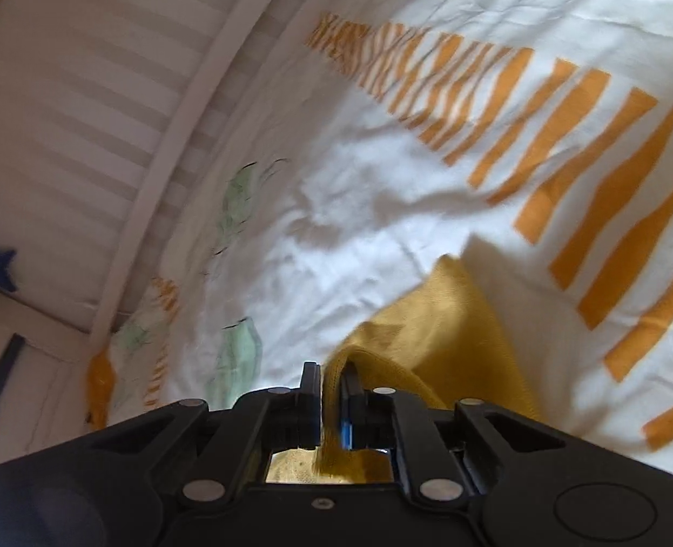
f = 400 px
Question: What's the camera depth reading for the spot at [101, 224]?
Answer: 43.7 inches

Question: Depth to the spot at [480, 372], please.
Answer: 6.2 inches

Question: If you measured from the camera, would the spot at [186, 236] or the duvet located at [374, 196] be closer?
Answer: The duvet located at [374, 196]

Question: What's the camera depth reading for the spot located at [449, 331]?
Answer: 7.1 inches

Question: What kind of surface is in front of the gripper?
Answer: White patterned bedding

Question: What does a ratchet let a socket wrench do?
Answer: Turn a fastener without being repositioned each stroke

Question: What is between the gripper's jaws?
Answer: Part of a yellow cloth

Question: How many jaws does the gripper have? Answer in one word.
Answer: Two

